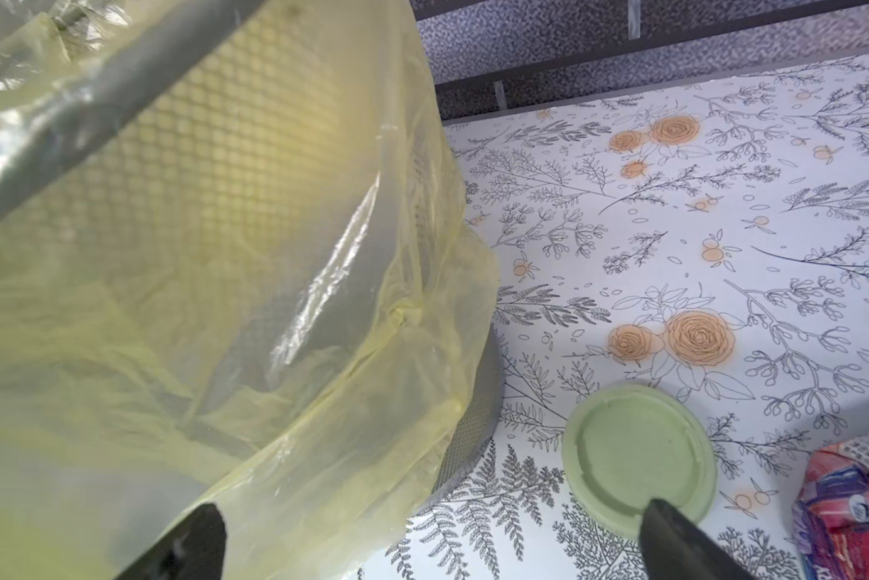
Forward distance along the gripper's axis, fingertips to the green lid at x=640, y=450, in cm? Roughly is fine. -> about 12 cm
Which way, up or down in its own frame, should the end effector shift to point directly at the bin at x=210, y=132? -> up
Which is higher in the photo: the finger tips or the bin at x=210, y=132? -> the bin at x=210, y=132
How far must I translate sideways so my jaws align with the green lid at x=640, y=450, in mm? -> 121 mm right
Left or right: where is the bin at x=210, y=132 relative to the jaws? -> left
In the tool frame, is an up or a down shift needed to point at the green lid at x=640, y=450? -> down
